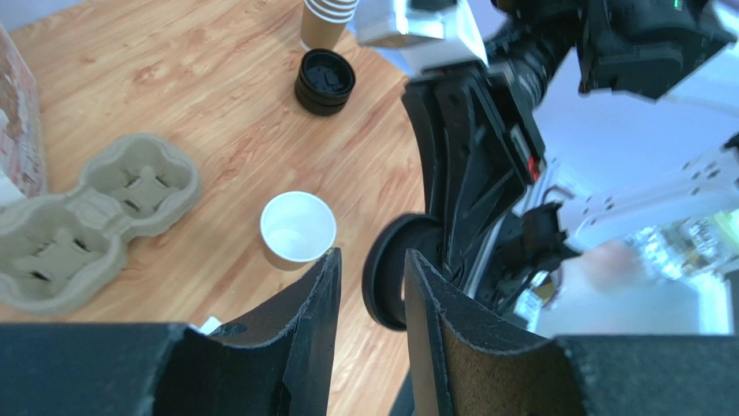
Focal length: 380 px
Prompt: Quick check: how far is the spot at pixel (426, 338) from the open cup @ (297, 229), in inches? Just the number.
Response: 17.8

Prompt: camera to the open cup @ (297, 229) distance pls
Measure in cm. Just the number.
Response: 52.0

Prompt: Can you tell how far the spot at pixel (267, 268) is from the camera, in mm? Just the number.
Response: 498

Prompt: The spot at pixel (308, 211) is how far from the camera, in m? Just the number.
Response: 0.481

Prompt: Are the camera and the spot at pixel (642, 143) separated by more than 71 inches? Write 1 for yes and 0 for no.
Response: 0

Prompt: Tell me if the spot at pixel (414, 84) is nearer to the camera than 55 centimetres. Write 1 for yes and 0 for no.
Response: 1

